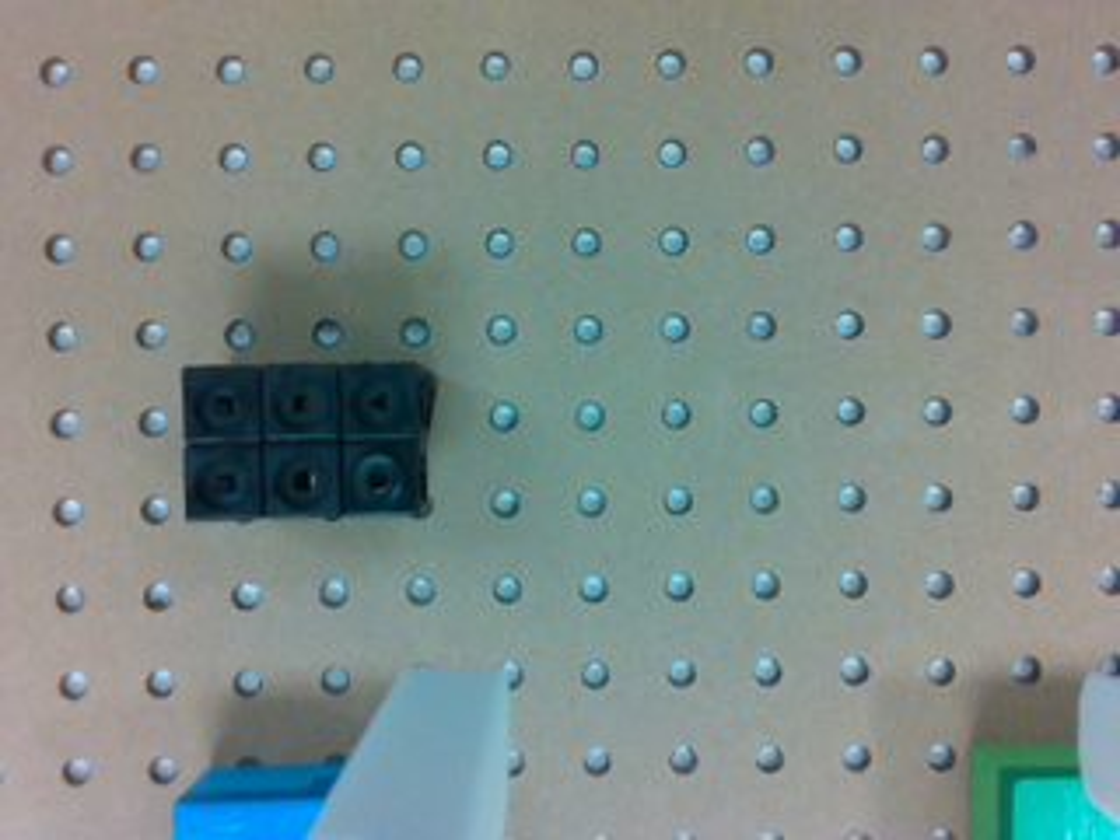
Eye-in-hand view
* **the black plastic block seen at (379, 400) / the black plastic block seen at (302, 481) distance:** 2.9cm
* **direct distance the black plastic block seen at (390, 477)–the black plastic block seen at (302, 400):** 3.2cm
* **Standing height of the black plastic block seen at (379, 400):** 3.9cm
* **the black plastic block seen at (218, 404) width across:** 1.9cm
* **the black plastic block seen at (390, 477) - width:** 2.0cm
